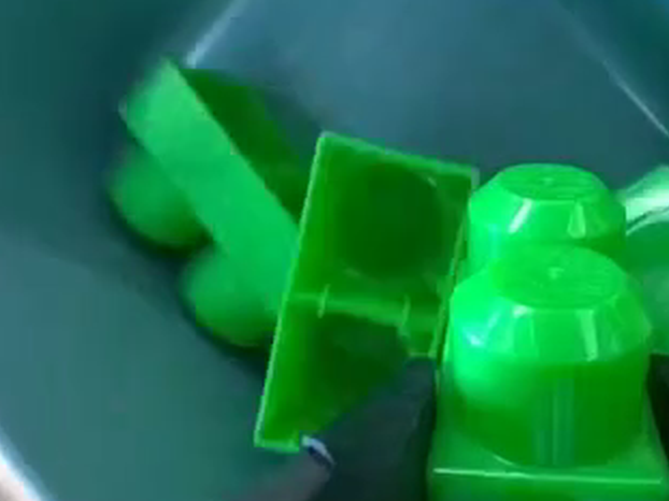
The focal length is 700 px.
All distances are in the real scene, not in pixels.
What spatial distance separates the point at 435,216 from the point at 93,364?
0.254 ft

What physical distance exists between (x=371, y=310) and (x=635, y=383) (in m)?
0.064

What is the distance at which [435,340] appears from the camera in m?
0.130

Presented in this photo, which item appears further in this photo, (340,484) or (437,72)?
(437,72)

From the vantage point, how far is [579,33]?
0.526 feet

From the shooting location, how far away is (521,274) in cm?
8.6

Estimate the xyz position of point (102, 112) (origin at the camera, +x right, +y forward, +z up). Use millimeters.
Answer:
(-58, 197, 35)

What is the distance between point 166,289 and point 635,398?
13.3cm

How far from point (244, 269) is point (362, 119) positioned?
0.169ft

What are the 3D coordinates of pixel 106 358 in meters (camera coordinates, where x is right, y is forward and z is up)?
(-0.047, 0.160, -0.023)

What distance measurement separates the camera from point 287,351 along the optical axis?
13.8cm

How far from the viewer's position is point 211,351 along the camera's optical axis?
182 millimetres

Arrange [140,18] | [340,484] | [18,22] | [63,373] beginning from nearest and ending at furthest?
[340,484], [63,373], [18,22], [140,18]

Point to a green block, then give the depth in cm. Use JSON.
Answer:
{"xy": [547, 420], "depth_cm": 7.9}

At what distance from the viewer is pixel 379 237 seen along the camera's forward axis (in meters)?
0.143

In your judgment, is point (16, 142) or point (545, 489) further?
point (16, 142)

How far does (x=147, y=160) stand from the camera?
0.181 m

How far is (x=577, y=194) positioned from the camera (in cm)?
9.8
